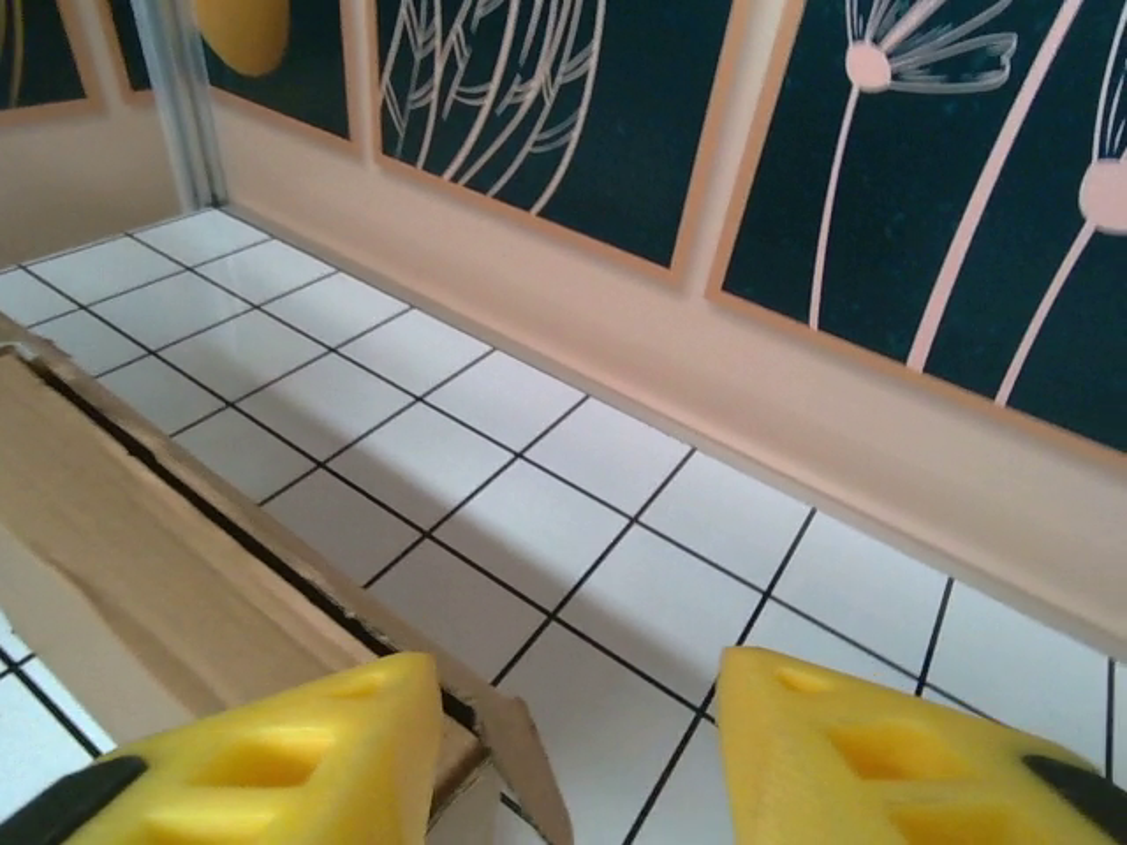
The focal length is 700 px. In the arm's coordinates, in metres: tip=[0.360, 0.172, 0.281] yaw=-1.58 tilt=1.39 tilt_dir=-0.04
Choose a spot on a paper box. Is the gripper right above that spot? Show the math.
Paper box: pixel (161, 530)
Going straight down, the gripper lands: below the picture
Error right in the picture ~ -0.128 m
Error up in the picture ~ 0.116 m
Picture right, in the arm's axes = (cos(yaw), sin(yaw)) = (cos(-1.58), sin(-1.58)) = (-0.009, -1.000)
Picture up, in the arm's axes = (-sin(yaw), cos(yaw)) = (1.000, -0.009)
Move = error right * picture right + error up * picture up = -0.128 * (-0.009, -1.000) + 0.116 * (1.000, -0.009) = (0.117, 0.127) m
Goal = tip + move = (0.360, 0.172) + (0.117, 0.127) = (0.477, 0.299) m
Length of the move = sqrt(0.117**2 + 0.127**2) = 0.173 m
Lined up (within 0.02 m)? 0.173 >= 0.02, so no
